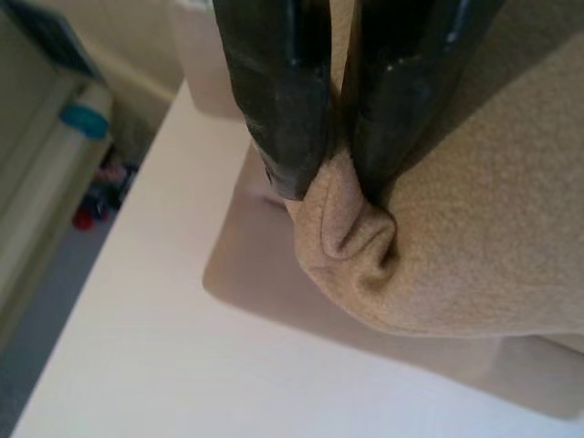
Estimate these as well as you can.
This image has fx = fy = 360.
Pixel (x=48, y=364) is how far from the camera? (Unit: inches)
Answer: It's 36.4 in away.
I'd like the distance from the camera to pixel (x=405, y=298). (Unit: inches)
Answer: Roughly 3.2 in from the viewpoint.
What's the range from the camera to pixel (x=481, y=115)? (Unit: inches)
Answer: Close to 2.8 in.
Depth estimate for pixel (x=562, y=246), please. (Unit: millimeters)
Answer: Approximately 68 mm.
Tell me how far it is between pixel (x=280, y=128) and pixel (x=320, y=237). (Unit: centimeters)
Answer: Roughly 2.6 cm.
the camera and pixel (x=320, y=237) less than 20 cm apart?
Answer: Yes.
